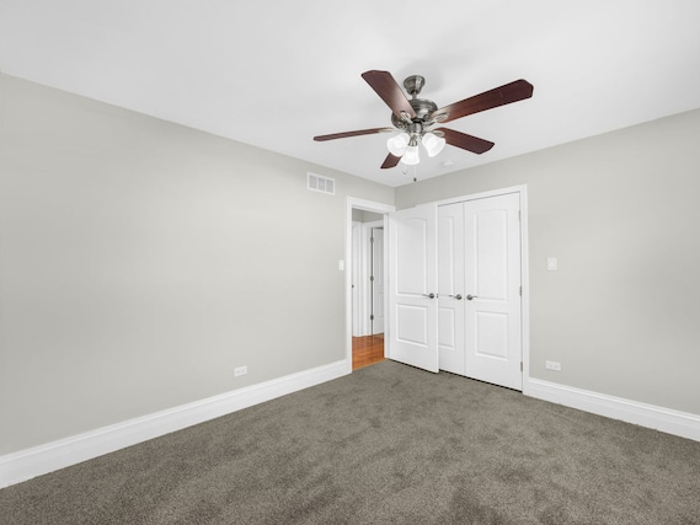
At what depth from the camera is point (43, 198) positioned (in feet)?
6.33

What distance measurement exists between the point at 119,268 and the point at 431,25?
258 cm

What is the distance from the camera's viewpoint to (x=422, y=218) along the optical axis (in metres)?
4.07

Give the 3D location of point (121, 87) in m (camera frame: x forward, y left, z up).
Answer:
(2.02, 1.59, 1.21)

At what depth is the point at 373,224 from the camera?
219 inches

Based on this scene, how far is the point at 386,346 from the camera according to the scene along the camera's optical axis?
14.6 ft

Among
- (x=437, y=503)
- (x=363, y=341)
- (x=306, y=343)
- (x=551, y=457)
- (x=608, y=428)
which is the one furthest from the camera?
(x=363, y=341)

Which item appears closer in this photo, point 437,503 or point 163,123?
point 437,503

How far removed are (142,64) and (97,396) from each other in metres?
2.26

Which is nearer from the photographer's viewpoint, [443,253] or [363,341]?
[443,253]

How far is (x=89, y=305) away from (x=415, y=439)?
2.60 m

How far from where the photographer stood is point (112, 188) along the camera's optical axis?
2178mm

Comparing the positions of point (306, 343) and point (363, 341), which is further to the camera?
point (363, 341)

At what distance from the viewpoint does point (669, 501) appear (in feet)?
5.63

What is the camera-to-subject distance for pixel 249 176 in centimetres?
296

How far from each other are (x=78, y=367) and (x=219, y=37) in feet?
7.62

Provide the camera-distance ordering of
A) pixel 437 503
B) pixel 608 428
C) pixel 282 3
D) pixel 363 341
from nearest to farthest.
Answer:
pixel 282 3
pixel 437 503
pixel 608 428
pixel 363 341

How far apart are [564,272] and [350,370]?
2.62m

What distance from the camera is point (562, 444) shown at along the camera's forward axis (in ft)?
7.44

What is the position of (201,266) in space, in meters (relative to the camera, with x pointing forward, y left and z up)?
(2.61, 1.33, -0.03)

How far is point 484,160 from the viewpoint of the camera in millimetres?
3442

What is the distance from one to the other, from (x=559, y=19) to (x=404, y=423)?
2.87m

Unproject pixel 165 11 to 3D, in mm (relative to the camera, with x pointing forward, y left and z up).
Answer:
(1439, 908, 1232)
